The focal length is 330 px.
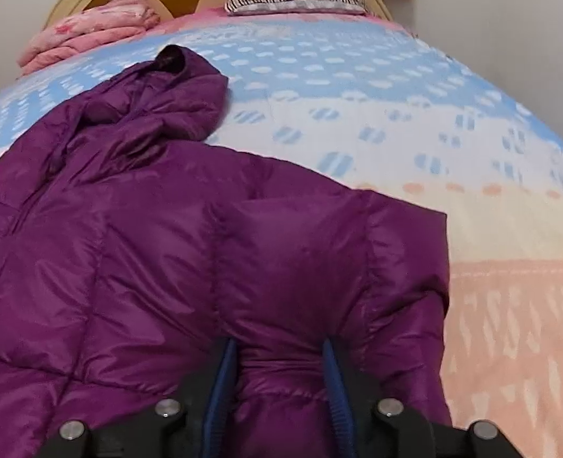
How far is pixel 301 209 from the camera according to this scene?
129mm

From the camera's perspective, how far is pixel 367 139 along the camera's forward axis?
249mm

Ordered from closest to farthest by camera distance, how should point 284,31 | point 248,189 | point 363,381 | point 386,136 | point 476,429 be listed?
point 476,429 → point 363,381 → point 248,189 → point 386,136 → point 284,31

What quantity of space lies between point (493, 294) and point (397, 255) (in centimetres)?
7.0

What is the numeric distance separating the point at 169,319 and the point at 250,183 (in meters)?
0.091

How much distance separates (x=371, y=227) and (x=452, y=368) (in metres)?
0.068

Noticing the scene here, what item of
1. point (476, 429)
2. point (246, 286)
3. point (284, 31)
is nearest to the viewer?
point (476, 429)

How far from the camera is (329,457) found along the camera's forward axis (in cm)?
7.7

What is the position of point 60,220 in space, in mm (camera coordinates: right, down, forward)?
(-119, -8, 146)

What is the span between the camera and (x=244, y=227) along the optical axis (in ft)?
0.419

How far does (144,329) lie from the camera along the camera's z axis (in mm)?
108

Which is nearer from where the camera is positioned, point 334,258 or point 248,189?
point 334,258

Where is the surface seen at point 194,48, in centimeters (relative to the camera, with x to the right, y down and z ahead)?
(-17.1, -37.0, 56.9)

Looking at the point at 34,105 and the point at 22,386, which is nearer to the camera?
the point at 22,386

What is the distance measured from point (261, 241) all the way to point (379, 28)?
2.951 feet

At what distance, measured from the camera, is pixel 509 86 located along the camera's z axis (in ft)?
4.079

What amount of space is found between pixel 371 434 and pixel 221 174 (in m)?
0.156

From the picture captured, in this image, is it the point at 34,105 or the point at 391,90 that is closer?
the point at 391,90

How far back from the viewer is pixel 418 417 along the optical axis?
0.208ft

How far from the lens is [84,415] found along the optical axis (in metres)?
0.085

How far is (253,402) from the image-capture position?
0.093m

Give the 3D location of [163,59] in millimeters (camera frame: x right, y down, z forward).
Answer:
(-129, -194, 312)

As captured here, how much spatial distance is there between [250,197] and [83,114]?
0.239 m
